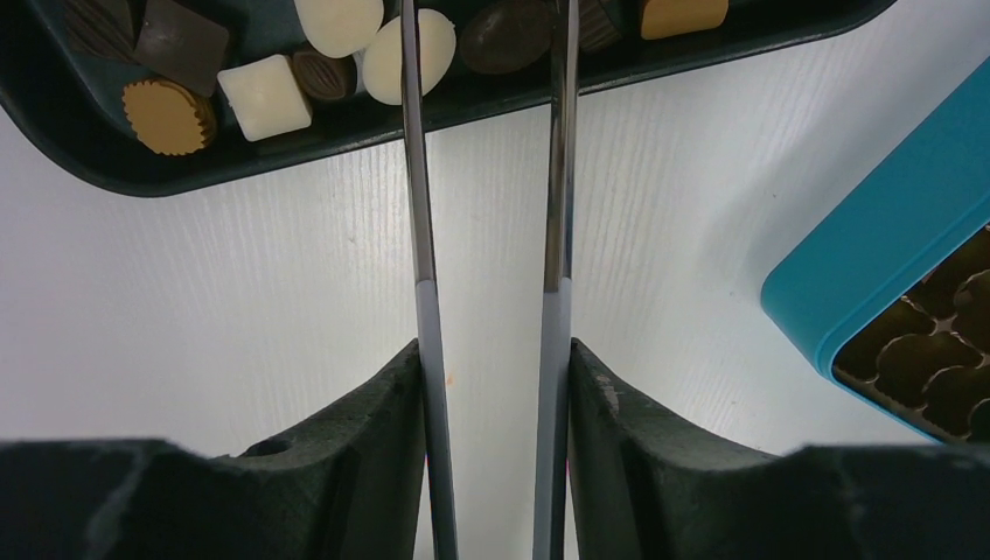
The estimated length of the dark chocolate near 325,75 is 23 millimetres.
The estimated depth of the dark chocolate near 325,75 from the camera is 190 millimetres.
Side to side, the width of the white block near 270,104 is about 27 millimetres.
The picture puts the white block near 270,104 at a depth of 192 millimetres.
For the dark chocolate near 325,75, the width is 16 millimetres.
